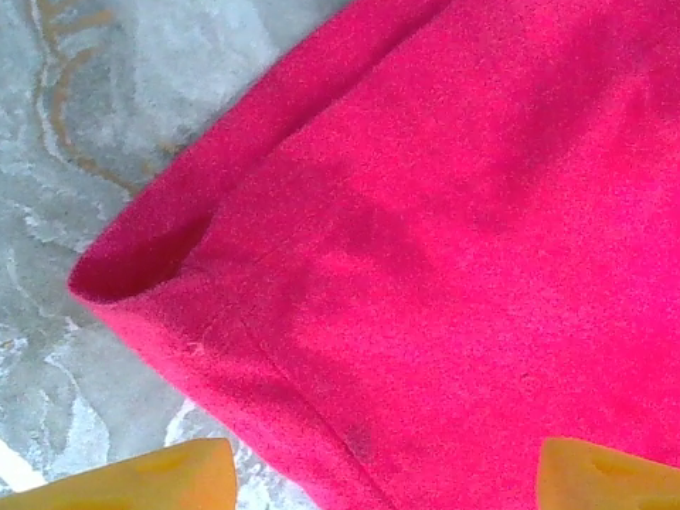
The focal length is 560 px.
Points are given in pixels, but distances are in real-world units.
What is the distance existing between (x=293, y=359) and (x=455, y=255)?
0.170 feet

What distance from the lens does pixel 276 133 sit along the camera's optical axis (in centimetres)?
12.2

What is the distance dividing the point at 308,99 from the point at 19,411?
8.9 cm

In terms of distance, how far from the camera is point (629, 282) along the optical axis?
184mm

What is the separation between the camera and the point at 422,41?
128 millimetres

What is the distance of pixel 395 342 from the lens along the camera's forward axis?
0.151 metres

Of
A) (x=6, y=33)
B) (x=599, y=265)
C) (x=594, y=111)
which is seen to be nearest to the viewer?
(x=6, y=33)

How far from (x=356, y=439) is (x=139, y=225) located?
83 mm

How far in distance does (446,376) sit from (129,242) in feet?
0.321

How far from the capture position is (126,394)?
0.127 metres

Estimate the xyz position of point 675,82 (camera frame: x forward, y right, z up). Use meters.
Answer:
(0.157, 0.099, 0.051)

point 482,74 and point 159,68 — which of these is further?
point 482,74

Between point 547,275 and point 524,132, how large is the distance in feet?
0.154

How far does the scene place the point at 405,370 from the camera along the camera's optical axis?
0.514 ft

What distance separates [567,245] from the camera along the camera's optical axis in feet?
0.552

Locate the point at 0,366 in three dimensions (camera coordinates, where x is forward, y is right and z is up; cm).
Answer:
(11.4, -6.8, -2.2)

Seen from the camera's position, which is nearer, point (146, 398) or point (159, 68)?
point (159, 68)

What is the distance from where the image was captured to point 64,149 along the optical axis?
0.352ft

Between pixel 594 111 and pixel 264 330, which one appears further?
pixel 594 111

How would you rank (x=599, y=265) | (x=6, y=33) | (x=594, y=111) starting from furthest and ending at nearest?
1. (x=599, y=265)
2. (x=594, y=111)
3. (x=6, y=33)

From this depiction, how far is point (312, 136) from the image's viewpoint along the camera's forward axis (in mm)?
124

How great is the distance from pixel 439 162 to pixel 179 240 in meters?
0.066

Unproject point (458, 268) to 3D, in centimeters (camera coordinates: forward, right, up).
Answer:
(15.3, 3.3, -0.4)
